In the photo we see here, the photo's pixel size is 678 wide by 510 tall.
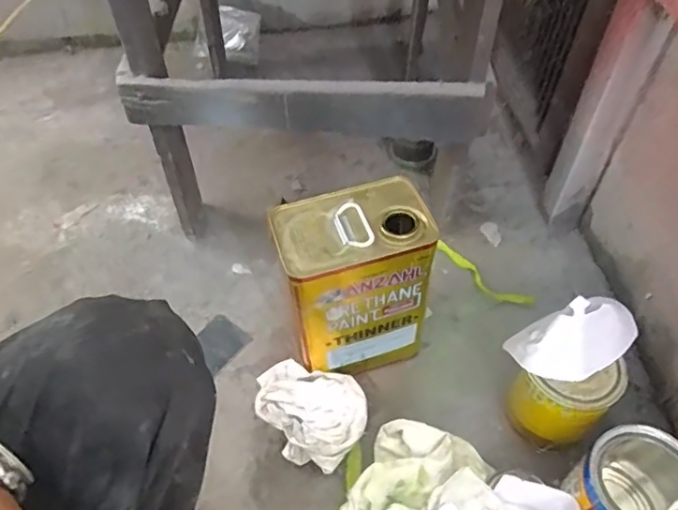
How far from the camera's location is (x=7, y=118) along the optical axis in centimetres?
123.8

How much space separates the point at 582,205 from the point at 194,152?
70.1 centimetres

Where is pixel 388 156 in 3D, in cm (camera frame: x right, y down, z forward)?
(9.6, -19.4, 106.0)

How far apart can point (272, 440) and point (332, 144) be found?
60.0 cm

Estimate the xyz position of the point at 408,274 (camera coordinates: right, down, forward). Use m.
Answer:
(0.077, 0.021, 0.598)

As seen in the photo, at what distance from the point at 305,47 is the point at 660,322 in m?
1.070

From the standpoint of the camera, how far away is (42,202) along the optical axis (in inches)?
39.71

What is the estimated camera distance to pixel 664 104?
2.094 ft

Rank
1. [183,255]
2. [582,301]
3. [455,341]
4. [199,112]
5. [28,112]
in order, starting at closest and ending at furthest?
[582,301] → [199,112] → [455,341] → [183,255] → [28,112]

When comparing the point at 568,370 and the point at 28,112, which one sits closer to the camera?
the point at 568,370

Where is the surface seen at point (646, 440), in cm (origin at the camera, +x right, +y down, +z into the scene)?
(30.3, 18.2, 53.1)

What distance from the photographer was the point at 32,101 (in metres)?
1.294

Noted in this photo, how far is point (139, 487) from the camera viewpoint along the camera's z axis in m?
0.325

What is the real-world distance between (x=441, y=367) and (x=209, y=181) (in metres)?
0.593

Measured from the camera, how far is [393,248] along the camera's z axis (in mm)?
568

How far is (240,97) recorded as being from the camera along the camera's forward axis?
669mm

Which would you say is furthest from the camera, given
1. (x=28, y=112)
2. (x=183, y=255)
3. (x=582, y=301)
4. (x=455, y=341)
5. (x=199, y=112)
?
(x=28, y=112)

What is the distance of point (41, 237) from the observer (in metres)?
0.964

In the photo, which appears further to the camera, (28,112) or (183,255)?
(28,112)

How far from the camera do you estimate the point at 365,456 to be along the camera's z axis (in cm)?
67.8

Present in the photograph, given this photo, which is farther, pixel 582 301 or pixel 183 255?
pixel 183 255

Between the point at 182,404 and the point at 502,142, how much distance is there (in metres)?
0.827

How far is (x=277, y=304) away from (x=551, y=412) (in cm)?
41.4
